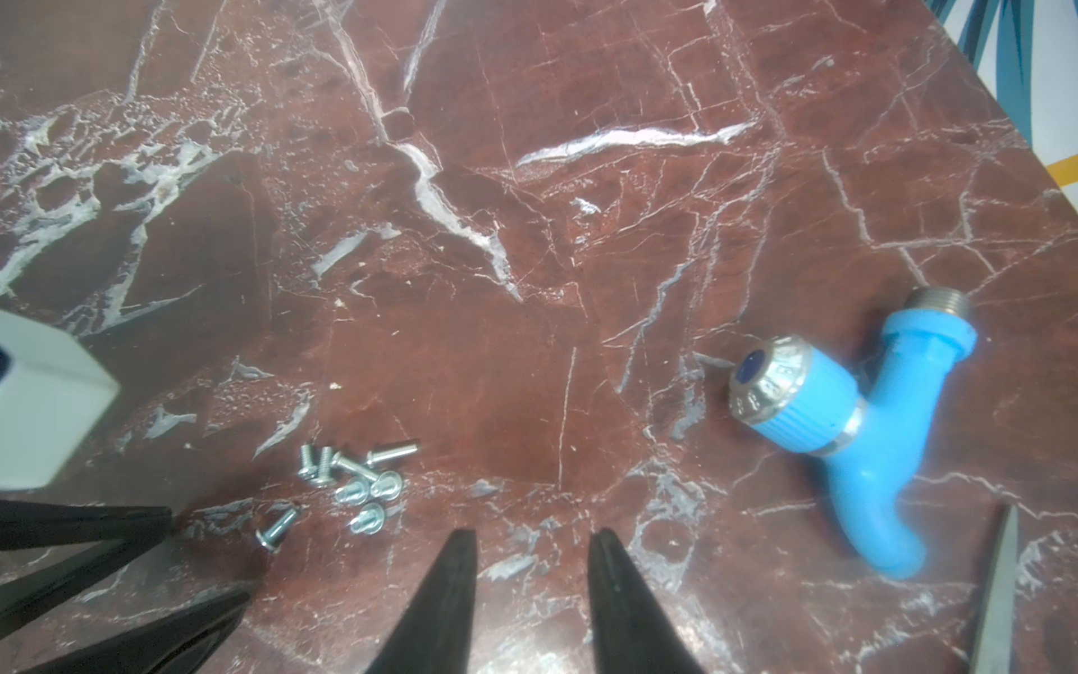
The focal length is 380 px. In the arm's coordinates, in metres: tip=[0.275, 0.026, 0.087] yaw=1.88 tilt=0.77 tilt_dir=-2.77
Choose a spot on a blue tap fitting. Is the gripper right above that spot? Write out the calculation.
Blue tap fitting: pixel (835, 420)
Where the gripper would land: (543, 509)
Error right in the image ≈ 0.108 m
Error up in the image ≈ 0.033 m
Image right, in the arm's axes = (cos(yaw), sin(yaw)) = (cos(1.88), sin(1.88)) = (-0.304, 0.953)
Image up, in the arm's axes = (-sin(yaw), cos(yaw)) = (-0.953, -0.304)
Move = error right * image right + error up * image up = 0.108 * (-0.304, 0.953) + 0.033 * (-0.953, -0.304) = (-0.064, 0.093) m
Target = tip + move = (0.275, 0.026) + (-0.064, 0.093) = (0.211, 0.119) m
Length of the move = sqrt((-0.064)^2 + 0.093^2) = 0.113 m
Lined up (within 0.02 m)? 0.113 >= 0.02, so no
